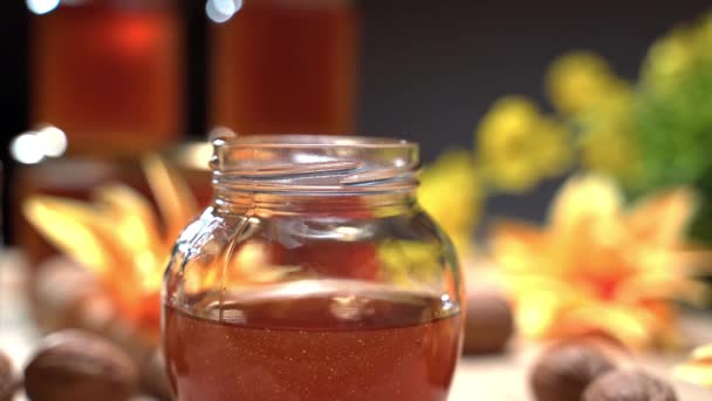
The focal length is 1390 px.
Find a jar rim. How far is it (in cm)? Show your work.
Pixel: (314, 163)
Edge pixels: (211, 163), (417, 165)
Span in the image = sqrt((417 - 211)^2 + (165 - 163)^2) = 206 px
Actual span ≈ 5.9 cm
Distance from the camera = focal length * actual span / span in the image = 1390 * 5.9 / 206 = 39.8 cm
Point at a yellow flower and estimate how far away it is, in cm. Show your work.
Pixel: (601, 264)
Edge pixels: (502, 271), (706, 257)
Span in the image = sqrt((706 - 502)^2 + (271 - 257)^2) = 204 px
Actual span ≈ 8.1 cm
Distance from the camera = focal length * actual span / span in the image = 1390 * 8.1 / 204 = 55.2 cm
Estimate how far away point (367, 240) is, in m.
0.402
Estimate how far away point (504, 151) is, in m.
0.623
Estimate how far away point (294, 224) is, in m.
0.396
